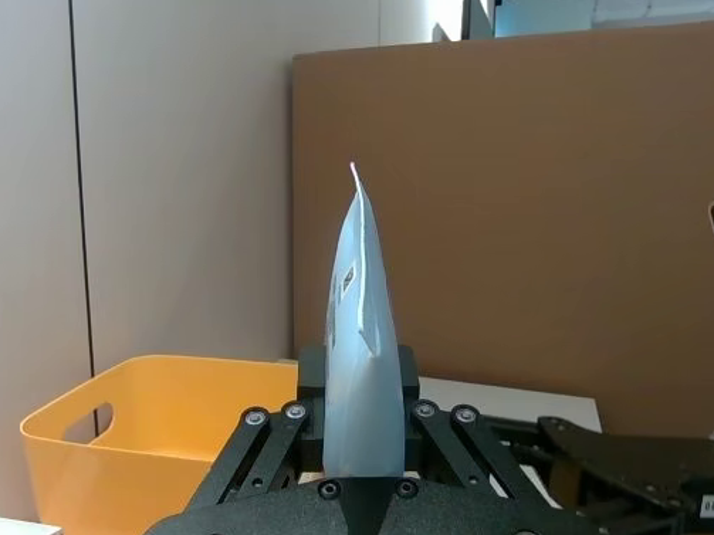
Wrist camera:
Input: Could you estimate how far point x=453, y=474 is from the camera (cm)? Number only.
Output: 14.7
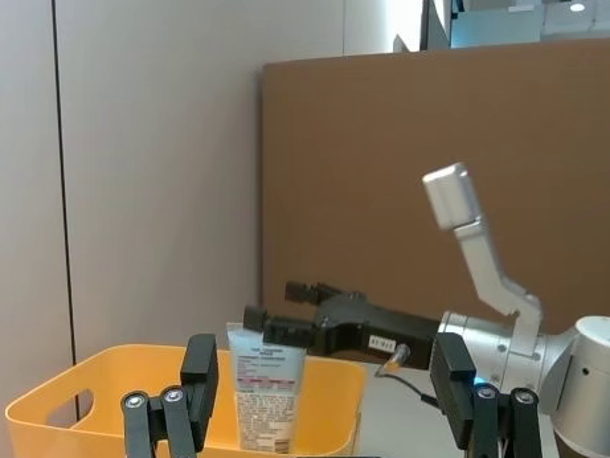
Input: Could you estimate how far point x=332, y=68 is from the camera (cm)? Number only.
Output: 84.1
